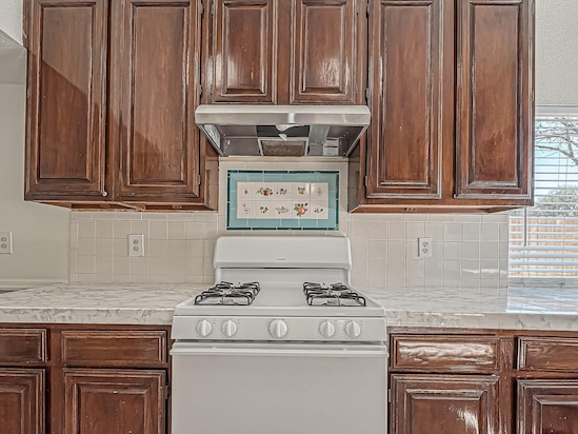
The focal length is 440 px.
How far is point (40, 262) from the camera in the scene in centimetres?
228

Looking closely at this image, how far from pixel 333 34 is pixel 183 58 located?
0.66 m

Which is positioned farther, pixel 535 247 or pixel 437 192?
pixel 535 247

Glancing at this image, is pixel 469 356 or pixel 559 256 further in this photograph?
pixel 559 256

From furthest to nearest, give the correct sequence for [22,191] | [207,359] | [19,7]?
[22,191] > [19,7] > [207,359]

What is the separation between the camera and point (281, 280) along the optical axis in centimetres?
217

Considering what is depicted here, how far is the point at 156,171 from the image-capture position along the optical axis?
1.91 meters

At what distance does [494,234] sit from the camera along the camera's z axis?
2.27 meters

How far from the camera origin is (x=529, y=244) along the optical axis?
7.75 feet

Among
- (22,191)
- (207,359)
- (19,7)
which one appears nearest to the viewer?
(207,359)

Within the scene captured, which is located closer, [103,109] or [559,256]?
[103,109]

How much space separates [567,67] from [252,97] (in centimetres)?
165

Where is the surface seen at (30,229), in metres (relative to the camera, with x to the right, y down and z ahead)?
(-1.38, 0.06, 2.28)

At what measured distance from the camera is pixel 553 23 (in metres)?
2.29

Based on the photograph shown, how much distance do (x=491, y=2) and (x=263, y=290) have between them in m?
1.61

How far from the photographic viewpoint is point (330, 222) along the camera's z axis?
7.46 ft

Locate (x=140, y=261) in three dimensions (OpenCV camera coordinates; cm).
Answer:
(-78, 23, 226)

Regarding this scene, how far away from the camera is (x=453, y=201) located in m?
1.93

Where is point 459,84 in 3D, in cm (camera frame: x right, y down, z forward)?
(73, -57, 191)

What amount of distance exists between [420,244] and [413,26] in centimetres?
104

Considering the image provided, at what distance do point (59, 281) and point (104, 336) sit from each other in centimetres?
86

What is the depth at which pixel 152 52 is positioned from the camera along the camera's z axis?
1908 mm

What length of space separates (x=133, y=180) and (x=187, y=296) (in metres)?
0.56
